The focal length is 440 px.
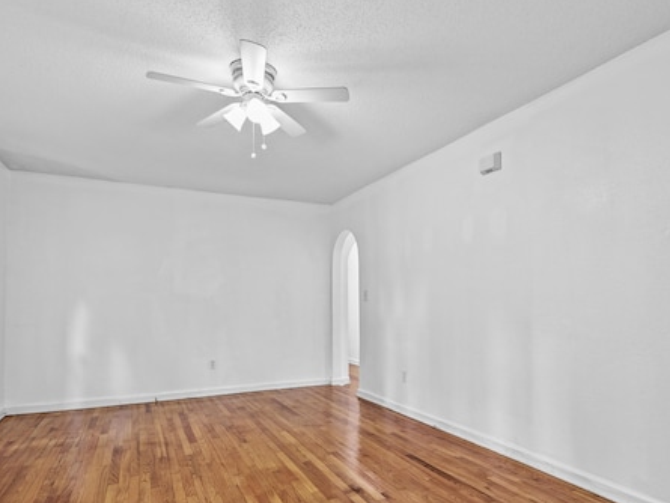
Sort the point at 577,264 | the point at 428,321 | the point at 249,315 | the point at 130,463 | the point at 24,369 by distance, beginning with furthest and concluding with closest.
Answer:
1. the point at 249,315
2. the point at 24,369
3. the point at 428,321
4. the point at 130,463
5. the point at 577,264

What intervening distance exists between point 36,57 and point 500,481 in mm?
3765

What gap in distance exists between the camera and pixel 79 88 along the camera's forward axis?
309 cm

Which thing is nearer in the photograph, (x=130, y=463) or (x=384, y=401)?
(x=130, y=463)

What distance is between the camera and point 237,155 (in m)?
4.44

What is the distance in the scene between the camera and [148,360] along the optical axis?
5.35 m

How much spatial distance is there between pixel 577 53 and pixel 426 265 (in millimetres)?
2197

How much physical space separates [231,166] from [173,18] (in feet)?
8.21

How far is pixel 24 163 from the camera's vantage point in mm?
4809

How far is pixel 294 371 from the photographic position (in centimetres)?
604

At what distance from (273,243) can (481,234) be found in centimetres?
330

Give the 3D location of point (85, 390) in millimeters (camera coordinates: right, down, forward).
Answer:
(-2756, 1564, 5075)

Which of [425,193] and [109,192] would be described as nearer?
[425,193]

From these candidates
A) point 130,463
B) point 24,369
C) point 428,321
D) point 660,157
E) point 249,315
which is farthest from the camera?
point 249,315

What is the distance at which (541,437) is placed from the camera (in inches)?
112

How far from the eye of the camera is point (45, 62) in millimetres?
2786

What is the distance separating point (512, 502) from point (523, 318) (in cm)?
123

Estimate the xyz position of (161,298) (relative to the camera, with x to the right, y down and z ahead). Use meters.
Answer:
(-2.07, 0.59, 5.51)

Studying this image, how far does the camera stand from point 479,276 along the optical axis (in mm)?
3511

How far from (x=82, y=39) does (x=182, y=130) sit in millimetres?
1265

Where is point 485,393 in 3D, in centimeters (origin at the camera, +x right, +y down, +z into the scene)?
(121, 114, 337)

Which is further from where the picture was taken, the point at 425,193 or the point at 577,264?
the point at 425,193

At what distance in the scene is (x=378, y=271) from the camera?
505 cm
